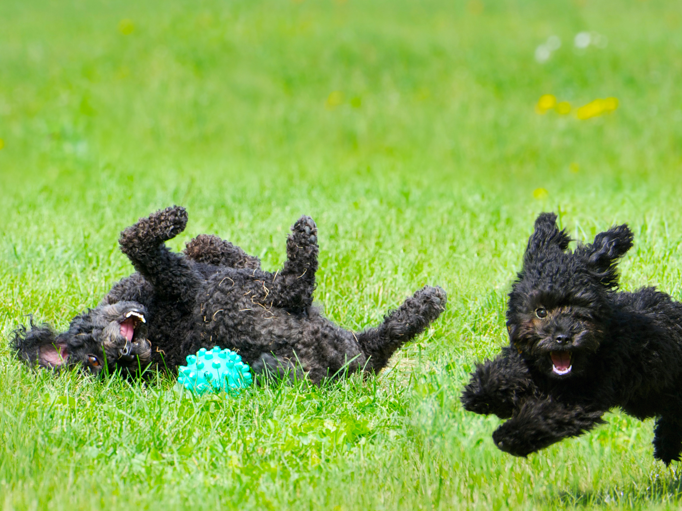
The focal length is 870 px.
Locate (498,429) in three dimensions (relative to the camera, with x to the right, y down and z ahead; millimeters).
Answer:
(662, 730, 3661)

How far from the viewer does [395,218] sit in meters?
8.01

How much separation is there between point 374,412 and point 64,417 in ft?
5.23

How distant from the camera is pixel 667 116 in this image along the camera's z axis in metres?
12.5

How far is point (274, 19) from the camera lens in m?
17.2

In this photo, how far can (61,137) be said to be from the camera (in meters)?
11.6

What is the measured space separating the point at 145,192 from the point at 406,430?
5409 millimetres

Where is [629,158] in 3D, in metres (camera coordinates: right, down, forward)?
(3.65, -1.22, 11.01)

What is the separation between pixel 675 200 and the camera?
8232 mm

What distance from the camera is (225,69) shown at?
14806 millimetres

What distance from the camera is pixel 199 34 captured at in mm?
16241

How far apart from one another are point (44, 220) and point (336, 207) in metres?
2.70

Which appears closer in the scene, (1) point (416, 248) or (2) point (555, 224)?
(2) point (555, 224)

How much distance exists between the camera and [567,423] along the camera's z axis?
12.0 ft

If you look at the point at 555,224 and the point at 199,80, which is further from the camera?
the point at 199,80

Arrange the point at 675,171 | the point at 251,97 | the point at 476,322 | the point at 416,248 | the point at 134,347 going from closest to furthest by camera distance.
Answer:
the point at 134,347, the point at 476,322, the point at 416,248, the point at 675,171, the point at 251,97

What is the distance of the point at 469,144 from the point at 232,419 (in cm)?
786

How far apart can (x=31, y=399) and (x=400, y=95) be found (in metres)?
10.1

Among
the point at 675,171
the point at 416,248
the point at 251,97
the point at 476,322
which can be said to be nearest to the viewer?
the point at 476,322

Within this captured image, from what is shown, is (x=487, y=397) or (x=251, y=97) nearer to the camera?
(x=487, y=397)

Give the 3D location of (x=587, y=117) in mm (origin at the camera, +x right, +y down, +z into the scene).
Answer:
(3407, -1914, 12066)

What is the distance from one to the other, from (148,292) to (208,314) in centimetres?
47

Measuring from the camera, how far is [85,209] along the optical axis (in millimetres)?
8442
